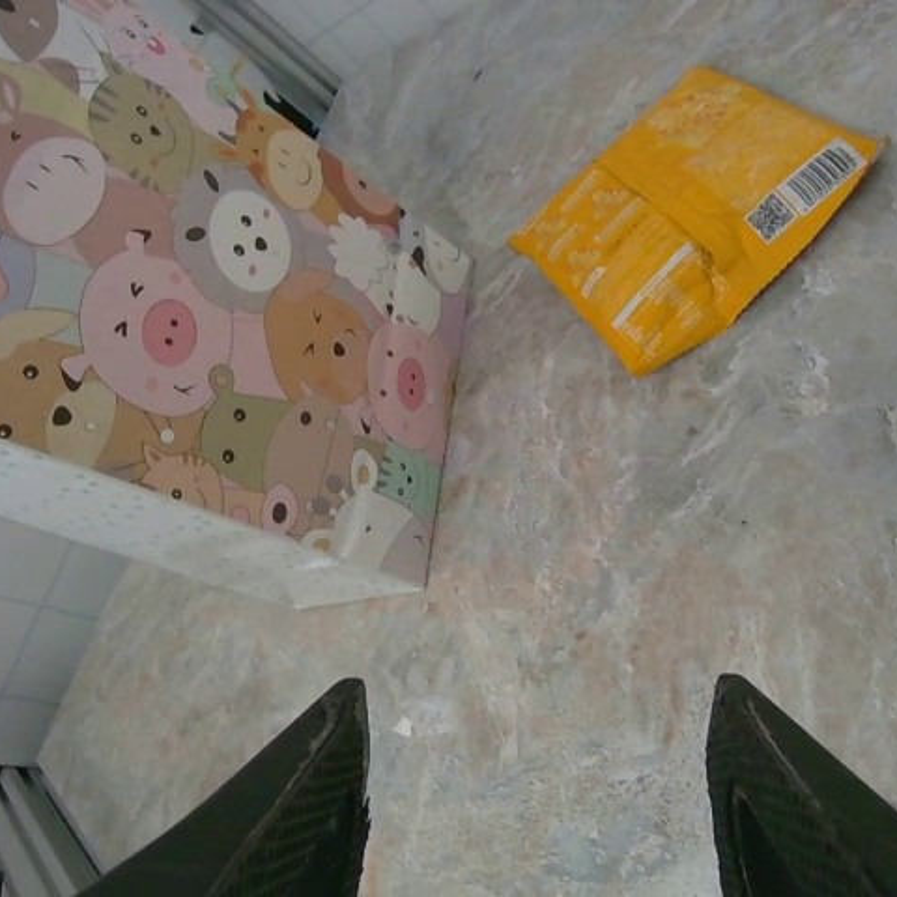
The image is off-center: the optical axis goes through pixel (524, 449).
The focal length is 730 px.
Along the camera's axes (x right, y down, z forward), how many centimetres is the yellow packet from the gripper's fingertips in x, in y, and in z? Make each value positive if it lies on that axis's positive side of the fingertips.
5.8, -12.5, 21.8

